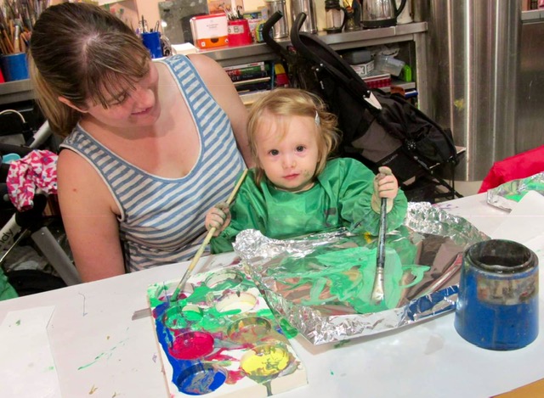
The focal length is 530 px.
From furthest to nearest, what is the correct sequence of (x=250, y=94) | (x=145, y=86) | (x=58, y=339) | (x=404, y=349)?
1. (x=250, y=94)
2. (x=145, y=86)
3. (x=58, y=339)
4. (x=404, y=349)

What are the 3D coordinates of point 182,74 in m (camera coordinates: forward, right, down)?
(1.07, -0.18, -0.25)

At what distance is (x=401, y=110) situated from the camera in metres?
1.69

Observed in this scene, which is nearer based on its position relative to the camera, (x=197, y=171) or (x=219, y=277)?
(x=219, y=277)

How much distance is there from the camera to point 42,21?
84 centimetres

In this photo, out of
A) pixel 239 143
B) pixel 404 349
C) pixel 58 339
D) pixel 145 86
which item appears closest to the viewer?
pixel 404 349

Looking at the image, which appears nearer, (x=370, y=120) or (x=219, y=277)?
(x=219, y=277)

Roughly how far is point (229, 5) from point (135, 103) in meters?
1.35

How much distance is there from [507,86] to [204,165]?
146 centimetres

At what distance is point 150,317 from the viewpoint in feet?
2.42

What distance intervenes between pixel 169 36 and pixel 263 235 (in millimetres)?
1407

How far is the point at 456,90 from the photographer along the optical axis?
6.64ft

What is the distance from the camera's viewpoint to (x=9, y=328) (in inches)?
30.3

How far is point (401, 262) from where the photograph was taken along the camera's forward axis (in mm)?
734

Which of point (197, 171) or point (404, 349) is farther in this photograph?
point (197, 171)

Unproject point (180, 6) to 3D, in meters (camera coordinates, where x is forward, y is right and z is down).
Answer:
(2.04, -0.35, -0.75)

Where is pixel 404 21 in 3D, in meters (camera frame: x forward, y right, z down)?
(2.11, 0.53, -0.71)

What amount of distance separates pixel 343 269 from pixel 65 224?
1.88ft

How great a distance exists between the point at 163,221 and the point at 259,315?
0.39 meters

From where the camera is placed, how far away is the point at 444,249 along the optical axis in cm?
76

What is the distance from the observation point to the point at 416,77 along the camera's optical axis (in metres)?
2.12

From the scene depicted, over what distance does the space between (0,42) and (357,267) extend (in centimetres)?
147

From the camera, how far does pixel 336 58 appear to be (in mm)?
1604
